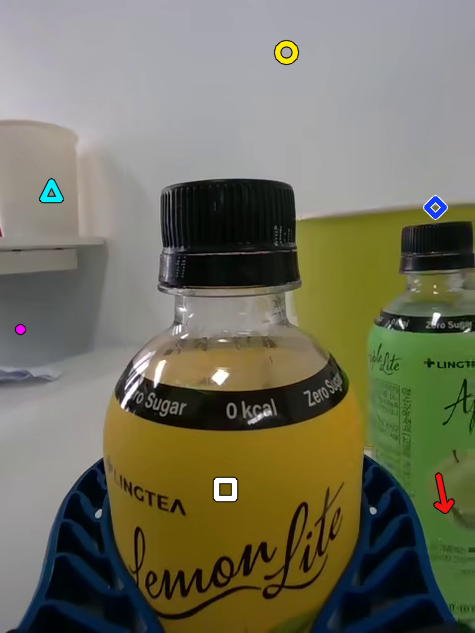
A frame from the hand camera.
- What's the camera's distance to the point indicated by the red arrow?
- 6.7 in.
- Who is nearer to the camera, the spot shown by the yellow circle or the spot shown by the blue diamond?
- The spot shown by the blue diamond.
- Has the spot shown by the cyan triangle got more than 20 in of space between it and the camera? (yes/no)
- Yes.
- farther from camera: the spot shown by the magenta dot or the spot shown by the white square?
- The spot shown by the magenta dot.
